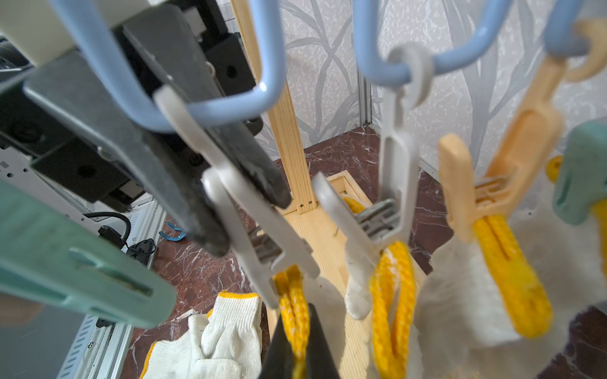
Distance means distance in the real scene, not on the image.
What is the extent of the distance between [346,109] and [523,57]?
47.3 centimetres

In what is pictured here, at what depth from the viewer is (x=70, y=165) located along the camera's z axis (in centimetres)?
9.4

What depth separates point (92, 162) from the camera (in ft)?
0.325

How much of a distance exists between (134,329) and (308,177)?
448mm

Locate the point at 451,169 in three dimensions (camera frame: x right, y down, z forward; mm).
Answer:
(49, -6, 67)

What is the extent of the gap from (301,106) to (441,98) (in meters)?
0.392

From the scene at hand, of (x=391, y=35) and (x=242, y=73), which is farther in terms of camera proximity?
(x=391, y=35)

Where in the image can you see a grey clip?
(261, 212)

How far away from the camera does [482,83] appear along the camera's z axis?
36.2 cm

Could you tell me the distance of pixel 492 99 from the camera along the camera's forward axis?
1.166 feet

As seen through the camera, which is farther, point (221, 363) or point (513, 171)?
point (221, 363)

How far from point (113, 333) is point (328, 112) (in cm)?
76.7

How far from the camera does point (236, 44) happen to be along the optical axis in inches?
4.68

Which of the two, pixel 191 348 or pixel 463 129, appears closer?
pixel 191 348

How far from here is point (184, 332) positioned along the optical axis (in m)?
0.393

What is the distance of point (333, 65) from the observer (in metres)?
0.653

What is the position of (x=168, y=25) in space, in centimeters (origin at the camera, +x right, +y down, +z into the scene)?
(-4.4, -5.3, 7.3)

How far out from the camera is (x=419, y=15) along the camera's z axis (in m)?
0.431
